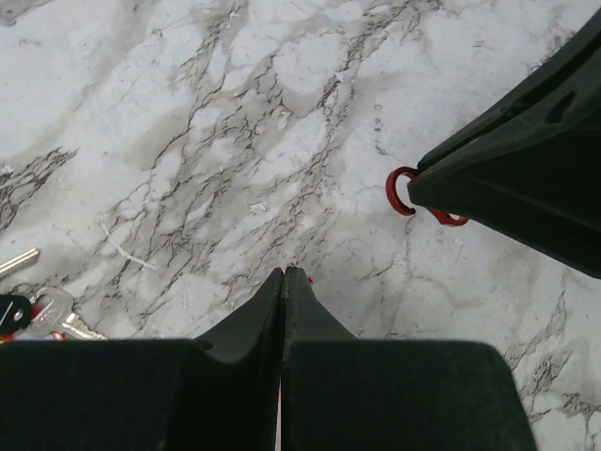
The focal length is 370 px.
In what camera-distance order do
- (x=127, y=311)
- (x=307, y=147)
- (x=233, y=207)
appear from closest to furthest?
(x=127, y=311) < (x=233, y=207) < (x=307, y=147)

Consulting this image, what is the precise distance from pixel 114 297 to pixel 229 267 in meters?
0.066

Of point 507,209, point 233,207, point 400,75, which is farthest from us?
point 400,75

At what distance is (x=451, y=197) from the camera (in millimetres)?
148

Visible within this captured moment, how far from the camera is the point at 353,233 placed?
24.4 centimetres

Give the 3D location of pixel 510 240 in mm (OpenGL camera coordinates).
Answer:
(151, -7, -267)

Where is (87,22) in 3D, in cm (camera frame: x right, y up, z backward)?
(-14.7, 14.2, -24.8)

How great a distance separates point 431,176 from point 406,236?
0.362ft

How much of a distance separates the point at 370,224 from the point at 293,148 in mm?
73

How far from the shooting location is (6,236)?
203 millimetres

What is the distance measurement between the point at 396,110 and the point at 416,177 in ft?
0.459

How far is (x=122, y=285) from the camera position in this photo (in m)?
0.208

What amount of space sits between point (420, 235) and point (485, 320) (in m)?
0.072

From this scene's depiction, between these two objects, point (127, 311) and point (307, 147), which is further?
point (307, 147)

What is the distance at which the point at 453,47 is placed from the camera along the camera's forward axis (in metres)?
0.307

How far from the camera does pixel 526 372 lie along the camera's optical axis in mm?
242

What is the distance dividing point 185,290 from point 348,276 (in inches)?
3.95

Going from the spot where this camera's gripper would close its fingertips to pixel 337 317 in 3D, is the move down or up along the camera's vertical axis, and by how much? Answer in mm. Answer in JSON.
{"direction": "down", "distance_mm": 35}

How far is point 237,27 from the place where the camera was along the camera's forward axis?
10.63 inches

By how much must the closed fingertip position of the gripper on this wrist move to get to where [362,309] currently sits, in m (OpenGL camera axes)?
(0.044, -0.031, -0.083)

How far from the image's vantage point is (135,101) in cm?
23.9

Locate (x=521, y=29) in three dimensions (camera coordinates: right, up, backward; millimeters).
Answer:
(197, 182, -330)

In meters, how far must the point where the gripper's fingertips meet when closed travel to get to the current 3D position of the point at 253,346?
0.077

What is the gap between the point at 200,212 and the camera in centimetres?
22.8

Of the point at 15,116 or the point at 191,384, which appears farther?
the point at 15,116

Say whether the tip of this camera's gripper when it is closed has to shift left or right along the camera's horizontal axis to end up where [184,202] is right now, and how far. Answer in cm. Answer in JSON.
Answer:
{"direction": "left", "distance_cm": 6.7}

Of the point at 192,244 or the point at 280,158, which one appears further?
the point at 280,158
